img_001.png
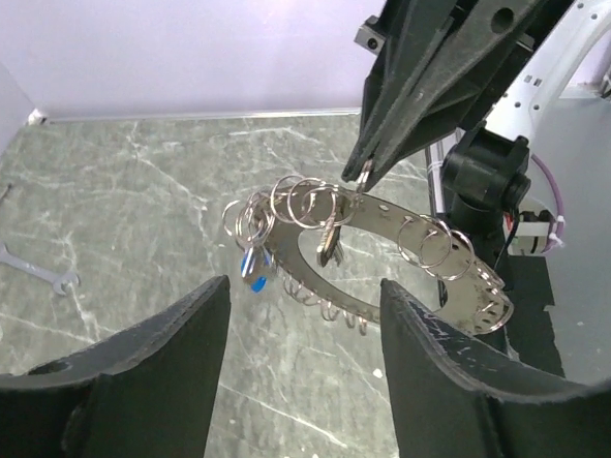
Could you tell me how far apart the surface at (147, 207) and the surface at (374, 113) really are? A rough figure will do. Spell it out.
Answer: Five hundred fifty-two millimetres.
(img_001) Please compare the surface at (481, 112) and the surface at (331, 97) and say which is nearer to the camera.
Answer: The surface at (481, 112).
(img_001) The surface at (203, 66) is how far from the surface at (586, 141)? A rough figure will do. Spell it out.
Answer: Six hundred ten millimetres.
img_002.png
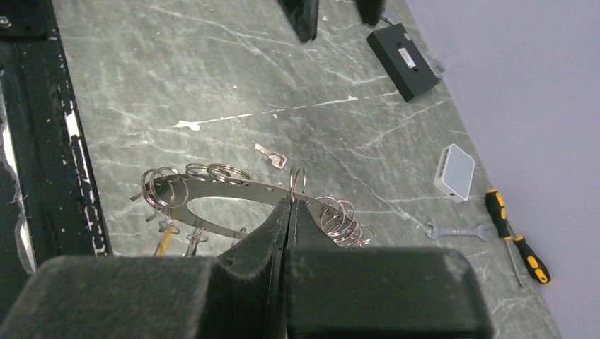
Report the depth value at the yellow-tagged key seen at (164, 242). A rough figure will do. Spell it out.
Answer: Three hundred sixty-eight millimetres.
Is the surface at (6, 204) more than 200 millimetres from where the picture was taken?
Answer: Yep.
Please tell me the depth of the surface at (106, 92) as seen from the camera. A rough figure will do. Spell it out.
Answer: Three hundred ninety-three millimetres.
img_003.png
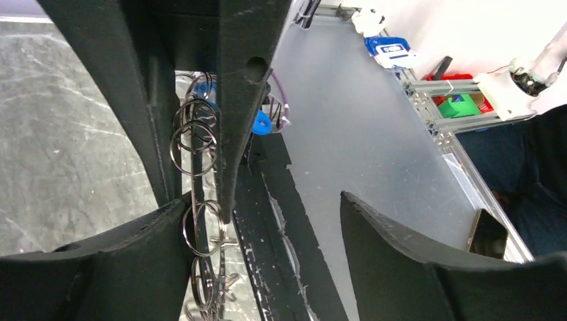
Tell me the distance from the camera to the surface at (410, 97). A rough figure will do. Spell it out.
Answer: Seven hundred twenty-three millimetres.
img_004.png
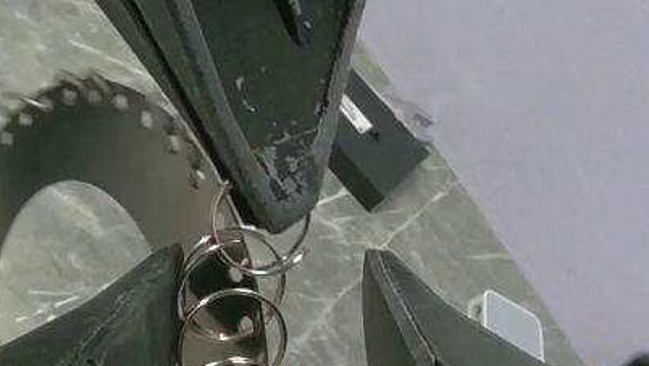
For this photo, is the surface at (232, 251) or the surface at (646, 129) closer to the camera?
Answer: The surface at (232, 251).
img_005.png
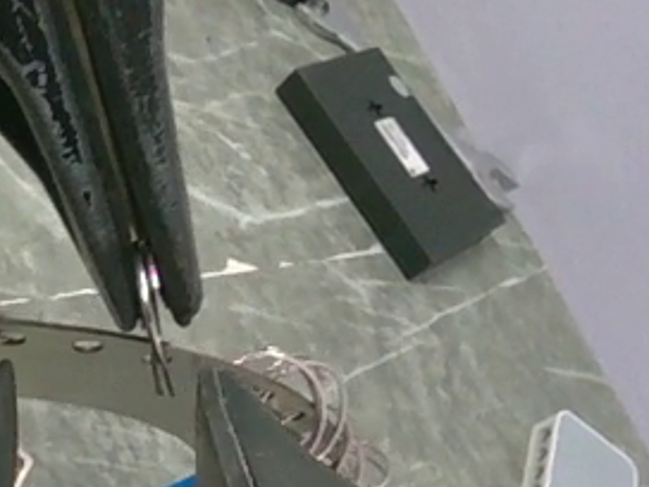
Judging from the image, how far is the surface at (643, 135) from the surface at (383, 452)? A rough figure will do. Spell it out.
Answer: Three hundred four millimetres.
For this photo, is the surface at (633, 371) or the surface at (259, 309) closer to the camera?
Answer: The surface at (259, 309).
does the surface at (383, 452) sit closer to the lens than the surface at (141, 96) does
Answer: Nope.
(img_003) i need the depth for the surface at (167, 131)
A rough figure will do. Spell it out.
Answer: One hundred fourteen millimetres.
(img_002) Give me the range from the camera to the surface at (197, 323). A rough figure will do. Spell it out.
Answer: Thirty-one millimetres.
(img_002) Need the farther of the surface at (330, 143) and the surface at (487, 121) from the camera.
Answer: The surface at (487, 121).
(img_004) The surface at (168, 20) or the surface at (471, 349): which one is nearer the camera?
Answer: The surface at (471, 349).
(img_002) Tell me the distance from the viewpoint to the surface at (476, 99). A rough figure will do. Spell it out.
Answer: Six hundred sixty-six millimetres.
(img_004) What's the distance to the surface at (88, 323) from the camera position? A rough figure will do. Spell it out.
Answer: One hundred millimetres.
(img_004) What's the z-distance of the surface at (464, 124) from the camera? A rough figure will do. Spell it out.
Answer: Seven hundred twenty-five millimetres.
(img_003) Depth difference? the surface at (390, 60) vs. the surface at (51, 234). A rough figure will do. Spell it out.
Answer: Three hundred ninety-four millimetres.
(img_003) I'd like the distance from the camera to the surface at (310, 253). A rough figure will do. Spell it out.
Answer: Four hundred forty-four millimetres.
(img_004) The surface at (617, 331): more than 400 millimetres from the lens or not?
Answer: Yep.
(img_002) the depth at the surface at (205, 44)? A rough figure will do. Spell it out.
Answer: Four hundred seventy-five millimetres.
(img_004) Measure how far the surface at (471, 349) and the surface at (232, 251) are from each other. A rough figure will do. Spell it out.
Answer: Sixty-nine millimetres.
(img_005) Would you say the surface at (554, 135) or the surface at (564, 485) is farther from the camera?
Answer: The surface at (554, 135).
